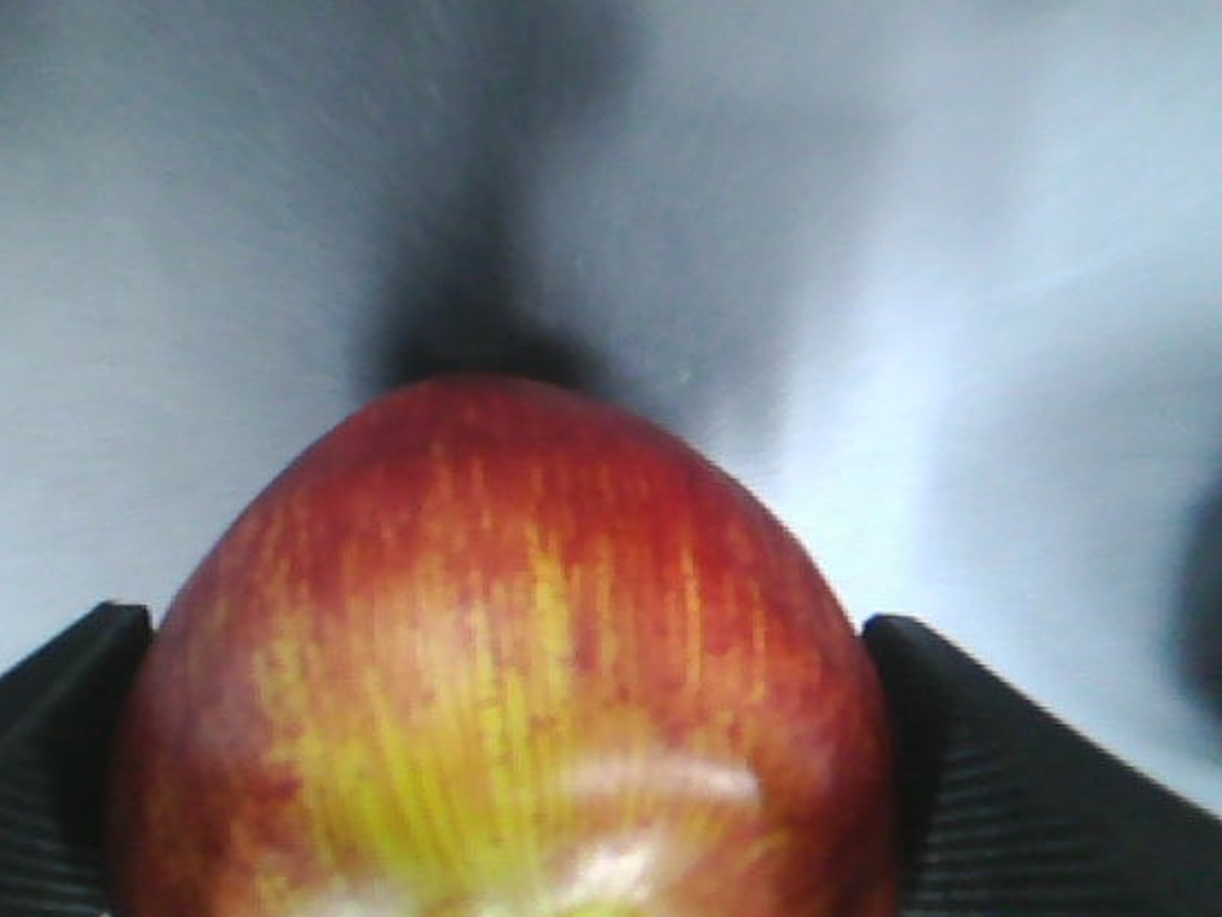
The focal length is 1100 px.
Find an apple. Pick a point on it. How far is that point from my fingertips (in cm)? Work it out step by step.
Where the fingertips would meet: pixel (518, 691), depth ≈ 12.0 cm
Apple: pixel (505, 705), depth ≈ 8.6 cm
Ahead = object depth - fingertip depth = 8.6 - 12.0 = -3.4 cm
Right of the fingertips ≈ -0.1 cm
Down from the fingertips ≈ -0.8 cm
Straight-line distance = sqrt(ahead^2 + right^2 + down^2) = sqrt((-3.4)^2 + (-0.1)^2 + (-0.8)^2) = 3.5 cm
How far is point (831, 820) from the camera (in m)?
0.10
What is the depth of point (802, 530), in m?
0.19
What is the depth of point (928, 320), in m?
0.17
